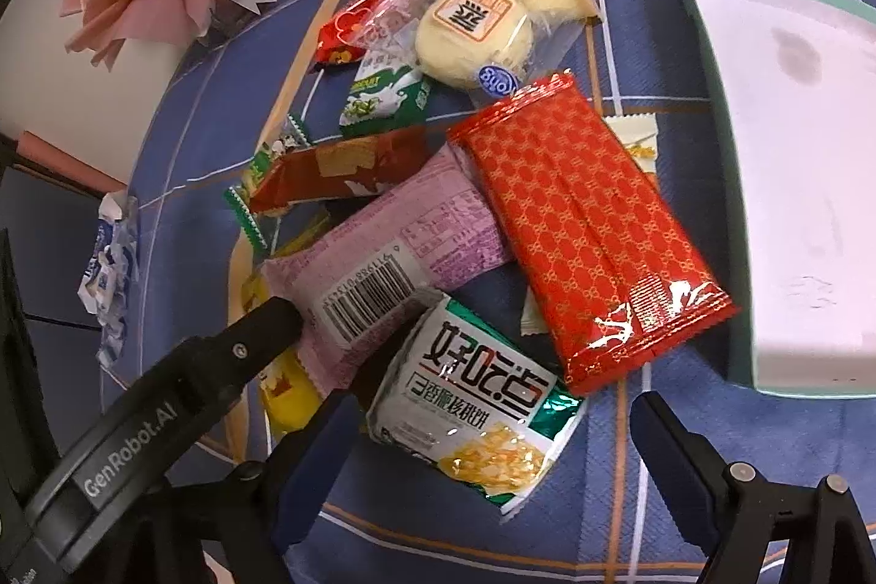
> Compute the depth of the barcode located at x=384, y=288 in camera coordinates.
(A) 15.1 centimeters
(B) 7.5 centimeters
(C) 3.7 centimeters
(A)
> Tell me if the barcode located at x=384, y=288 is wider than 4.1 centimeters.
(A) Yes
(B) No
(B)
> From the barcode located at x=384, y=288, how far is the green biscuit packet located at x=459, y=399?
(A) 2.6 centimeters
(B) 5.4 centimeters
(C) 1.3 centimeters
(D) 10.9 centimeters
(B)
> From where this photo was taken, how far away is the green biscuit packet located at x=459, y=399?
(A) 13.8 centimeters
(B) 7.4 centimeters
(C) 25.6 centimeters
(A)
